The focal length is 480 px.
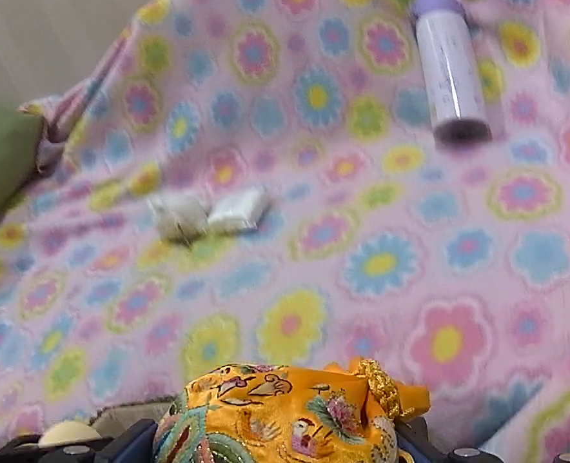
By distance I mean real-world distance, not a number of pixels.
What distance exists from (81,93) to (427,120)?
0.52 meters

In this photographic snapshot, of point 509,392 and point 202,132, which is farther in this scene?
point 202,132

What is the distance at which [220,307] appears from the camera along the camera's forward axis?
383 mm

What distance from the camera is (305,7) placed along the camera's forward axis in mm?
555

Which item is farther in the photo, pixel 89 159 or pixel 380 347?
pixel 89 159

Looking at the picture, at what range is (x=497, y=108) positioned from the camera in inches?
19.29

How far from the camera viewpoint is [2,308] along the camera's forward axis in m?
0.54

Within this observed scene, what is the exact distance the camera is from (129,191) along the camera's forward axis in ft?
2.13

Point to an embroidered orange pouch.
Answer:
(281, 460)

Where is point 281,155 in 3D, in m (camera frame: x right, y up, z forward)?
(-0.004, 0.096, 0.603)

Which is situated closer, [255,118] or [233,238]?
[233,238]

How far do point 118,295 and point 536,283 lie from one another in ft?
1.27

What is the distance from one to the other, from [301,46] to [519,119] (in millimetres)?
271

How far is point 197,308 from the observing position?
0.40 metres

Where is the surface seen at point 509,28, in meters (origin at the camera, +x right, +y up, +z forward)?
(0.252, 0.241, 0.475)

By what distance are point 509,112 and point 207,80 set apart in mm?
378

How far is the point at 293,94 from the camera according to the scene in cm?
58.8

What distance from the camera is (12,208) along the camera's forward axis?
0.66 metres
